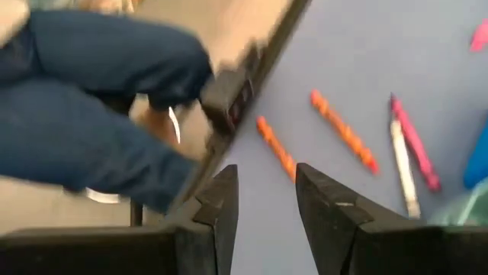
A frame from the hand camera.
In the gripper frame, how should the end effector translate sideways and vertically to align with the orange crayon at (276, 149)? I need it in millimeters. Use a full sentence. The sideways and vertical offset from the gripper's axis to the orange crayon at (276, 149) is 19 mm to the right and 36 mm down.
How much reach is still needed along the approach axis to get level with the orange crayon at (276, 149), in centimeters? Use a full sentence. The gripper's remaining advance to be level with the orange crayon at (276, 149) is 11.6 cm.
